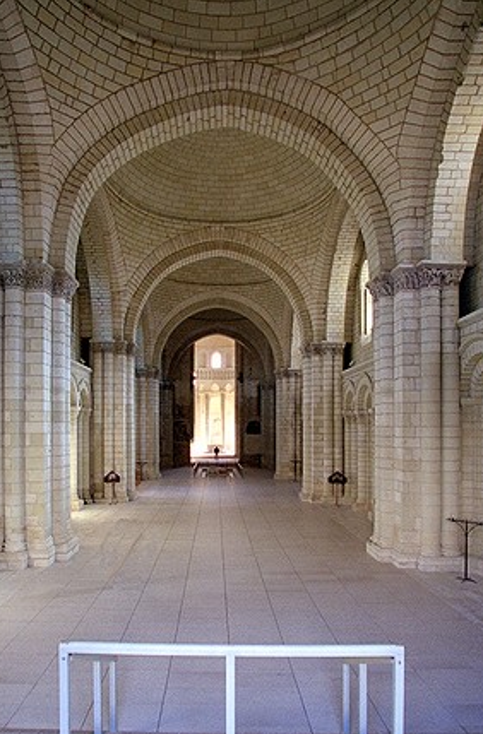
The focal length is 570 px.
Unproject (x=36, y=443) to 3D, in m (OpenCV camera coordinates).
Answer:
(-3.67, 1.39, 10.04)

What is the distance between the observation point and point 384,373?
11.3 m

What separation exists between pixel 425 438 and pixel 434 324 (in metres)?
2.04

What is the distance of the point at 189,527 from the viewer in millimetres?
13719

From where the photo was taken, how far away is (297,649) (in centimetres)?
392

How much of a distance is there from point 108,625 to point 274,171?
15311 mm

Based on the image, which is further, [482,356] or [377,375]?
[377,375]

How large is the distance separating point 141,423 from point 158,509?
379 inches

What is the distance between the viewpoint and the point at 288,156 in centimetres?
1816

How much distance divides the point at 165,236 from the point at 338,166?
9.28 meters

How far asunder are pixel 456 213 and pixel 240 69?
4734 millimetres

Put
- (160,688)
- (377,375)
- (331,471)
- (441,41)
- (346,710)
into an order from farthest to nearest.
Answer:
(331,471) → (377,375) → (441,41) → (160,688) → (346,710)

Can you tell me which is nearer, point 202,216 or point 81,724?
point 81,724

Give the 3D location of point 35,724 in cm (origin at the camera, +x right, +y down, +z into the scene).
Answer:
(-169, 294, 437)

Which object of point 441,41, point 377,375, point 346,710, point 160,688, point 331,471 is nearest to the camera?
point 346,710

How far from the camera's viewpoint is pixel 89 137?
10.8 meters

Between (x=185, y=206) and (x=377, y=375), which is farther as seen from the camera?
(x=185, y=206)

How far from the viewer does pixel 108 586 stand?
851 cm

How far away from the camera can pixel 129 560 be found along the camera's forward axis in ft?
33.5

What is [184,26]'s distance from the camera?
10659mm

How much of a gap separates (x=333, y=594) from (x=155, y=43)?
971cm

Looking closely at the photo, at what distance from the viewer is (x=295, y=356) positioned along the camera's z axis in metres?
27.1

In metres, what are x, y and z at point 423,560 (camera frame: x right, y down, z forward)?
(3.18, 3.39, 9.88)
